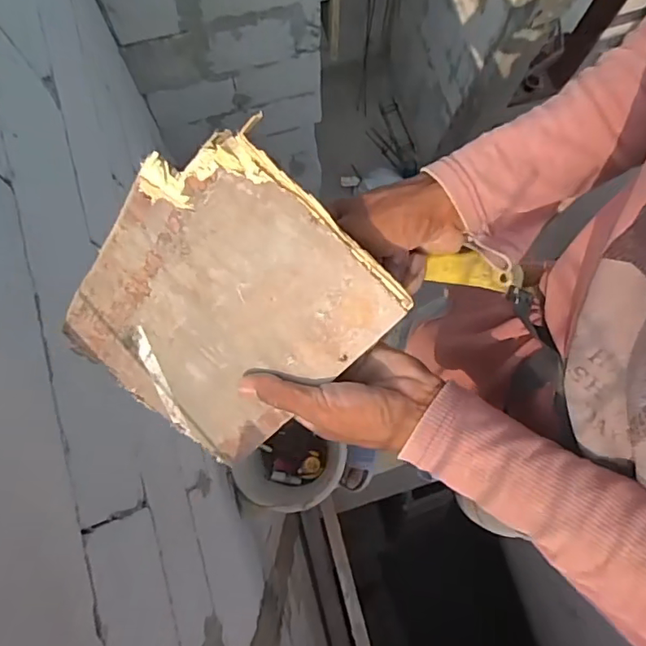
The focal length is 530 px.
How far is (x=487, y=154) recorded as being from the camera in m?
0.350

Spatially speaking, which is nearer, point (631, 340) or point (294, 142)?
point (631, 340)

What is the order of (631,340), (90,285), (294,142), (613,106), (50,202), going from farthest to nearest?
(294,142), (50,202), (90,285), (613,106), (631,340)

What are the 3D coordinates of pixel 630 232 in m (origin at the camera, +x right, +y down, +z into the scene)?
(0.162, -0.048, 0.278)

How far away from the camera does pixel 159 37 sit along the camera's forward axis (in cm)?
143.4

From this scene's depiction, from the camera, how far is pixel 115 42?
138.9cm

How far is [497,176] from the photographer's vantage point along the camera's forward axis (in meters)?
0.354

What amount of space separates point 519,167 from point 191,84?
152.4 cm

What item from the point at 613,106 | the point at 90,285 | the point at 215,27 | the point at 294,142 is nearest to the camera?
the point at 613,106

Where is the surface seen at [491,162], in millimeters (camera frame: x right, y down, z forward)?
(112, -106, 351)

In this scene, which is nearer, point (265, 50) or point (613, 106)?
point (613, 106)

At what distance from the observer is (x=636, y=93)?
33.4 centimetres

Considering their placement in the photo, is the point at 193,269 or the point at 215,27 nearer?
the point at 193,269

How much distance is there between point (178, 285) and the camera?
36.7 cm

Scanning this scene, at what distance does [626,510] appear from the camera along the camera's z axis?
307 mm

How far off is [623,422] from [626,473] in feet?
0.110

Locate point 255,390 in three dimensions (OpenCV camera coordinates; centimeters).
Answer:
(-4.9, 4.9, 37.6)

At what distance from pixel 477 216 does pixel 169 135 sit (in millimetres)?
1633

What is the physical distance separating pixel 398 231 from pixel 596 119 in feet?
0.472

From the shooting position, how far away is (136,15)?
134.6cm

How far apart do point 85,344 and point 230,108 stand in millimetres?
1562

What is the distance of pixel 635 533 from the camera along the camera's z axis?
30.0cm

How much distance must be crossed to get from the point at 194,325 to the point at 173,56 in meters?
1.400
